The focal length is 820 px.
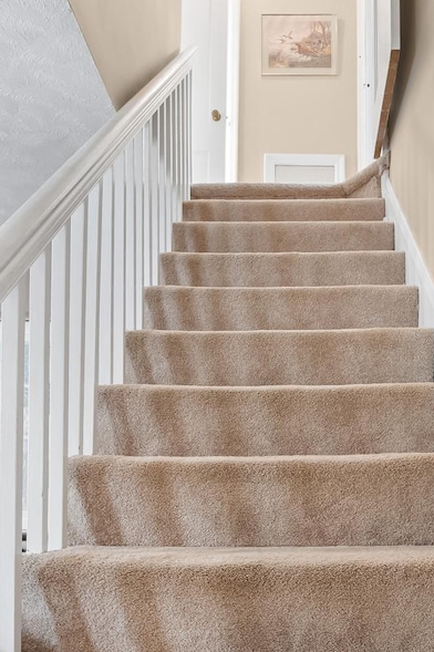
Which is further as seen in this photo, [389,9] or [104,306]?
[389,9]

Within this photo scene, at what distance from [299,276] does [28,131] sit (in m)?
0.96

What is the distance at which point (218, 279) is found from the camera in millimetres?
2698

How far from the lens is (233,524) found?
5.32 feet

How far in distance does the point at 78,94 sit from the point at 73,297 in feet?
2.42

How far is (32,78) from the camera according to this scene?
2.03 m

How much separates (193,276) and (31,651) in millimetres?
1497

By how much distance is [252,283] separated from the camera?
268cm

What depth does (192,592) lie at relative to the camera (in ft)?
4.58

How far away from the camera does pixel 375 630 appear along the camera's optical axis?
139 cm

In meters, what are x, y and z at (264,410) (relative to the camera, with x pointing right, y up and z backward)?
(0.11, -0.19, -1.88)

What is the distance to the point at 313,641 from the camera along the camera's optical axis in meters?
1.39

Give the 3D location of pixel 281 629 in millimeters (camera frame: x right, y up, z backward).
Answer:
(109, -509, -1392)

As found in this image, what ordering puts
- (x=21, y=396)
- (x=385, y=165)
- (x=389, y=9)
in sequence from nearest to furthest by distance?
(x=21, y=396) < (x=389, y=9) < (x=385, y=165)

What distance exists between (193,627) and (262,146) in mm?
4228

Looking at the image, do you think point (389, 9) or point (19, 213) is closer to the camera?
point (19, 213)

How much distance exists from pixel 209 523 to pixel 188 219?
5.92 feet

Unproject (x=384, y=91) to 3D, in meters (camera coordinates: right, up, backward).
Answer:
(0.57, 0.80, -2.74)

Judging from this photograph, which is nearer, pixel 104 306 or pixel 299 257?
pixel 104 306

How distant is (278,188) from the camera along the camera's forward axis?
3.48 metres

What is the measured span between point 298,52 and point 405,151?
2.81 m

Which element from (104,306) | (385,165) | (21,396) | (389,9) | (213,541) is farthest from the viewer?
(385,165)

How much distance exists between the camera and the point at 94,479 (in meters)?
1.64
